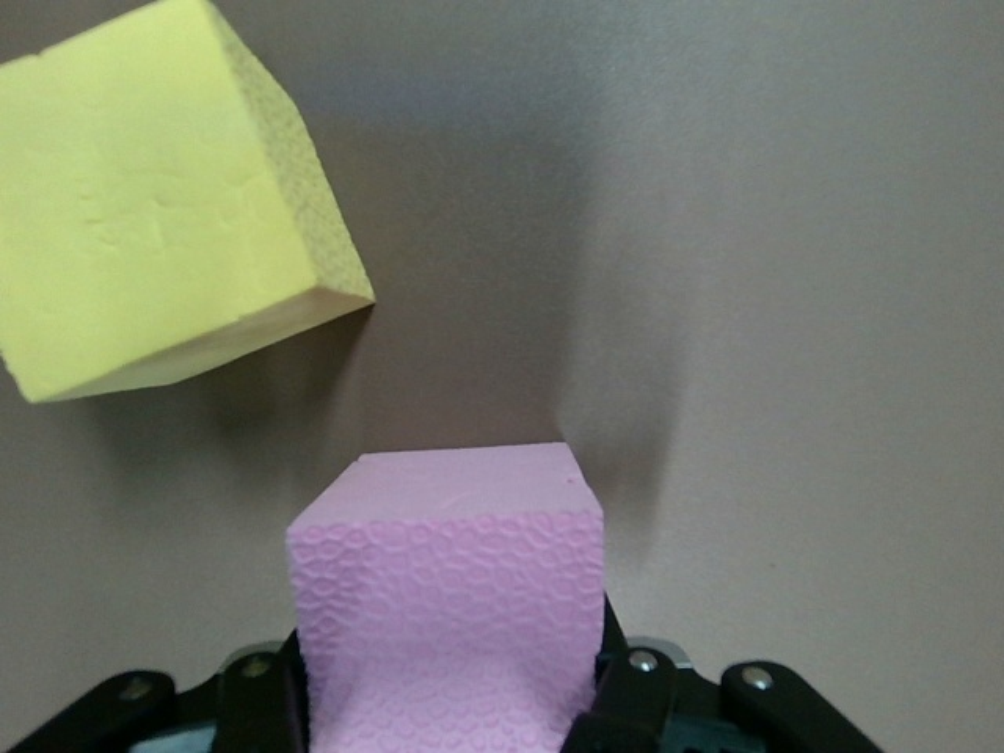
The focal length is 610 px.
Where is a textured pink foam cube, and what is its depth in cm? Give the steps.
Position in the image: (447, 565)
Edges: (296, 602), (602, 596)
Size in the image = sqrt((602 - 296)^2 + (602 - 596)^2) = 306 px
Physical size ≈ 5.8 cm
Distance from the camera = focal length * physical size / size in the image = 610 * 5.8 / 306 = 11.6 cm
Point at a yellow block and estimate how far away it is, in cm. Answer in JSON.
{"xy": [176, 239], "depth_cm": 11.1}
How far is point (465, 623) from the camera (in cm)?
11.6
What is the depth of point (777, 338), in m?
0.176
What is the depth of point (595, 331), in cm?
17.4
